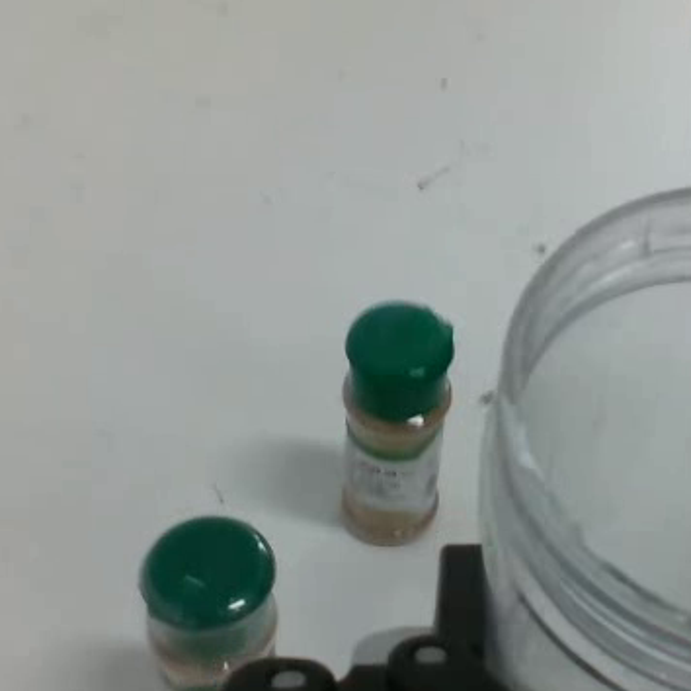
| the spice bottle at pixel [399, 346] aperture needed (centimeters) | 3.2 |
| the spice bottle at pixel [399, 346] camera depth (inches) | 15.1 |
